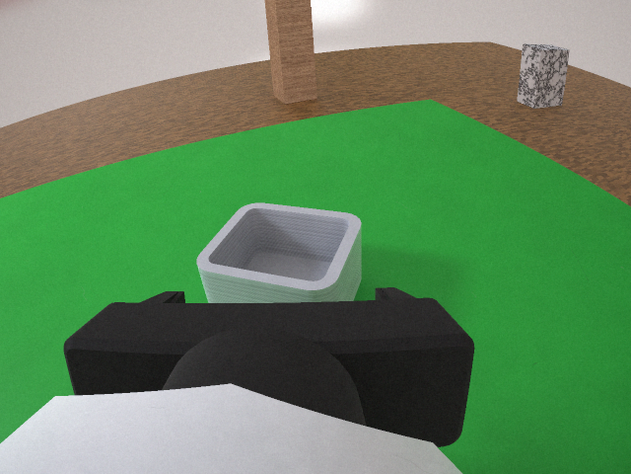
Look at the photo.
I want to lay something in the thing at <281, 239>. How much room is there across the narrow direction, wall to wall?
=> About 0.07 metres
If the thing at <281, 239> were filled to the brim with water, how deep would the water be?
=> About 0.04 metres
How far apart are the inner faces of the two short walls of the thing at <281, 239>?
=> About 0.08 metres
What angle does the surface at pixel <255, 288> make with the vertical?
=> About 0°
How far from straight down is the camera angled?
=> About 55°
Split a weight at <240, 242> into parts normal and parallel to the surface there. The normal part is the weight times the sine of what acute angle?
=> About 0°
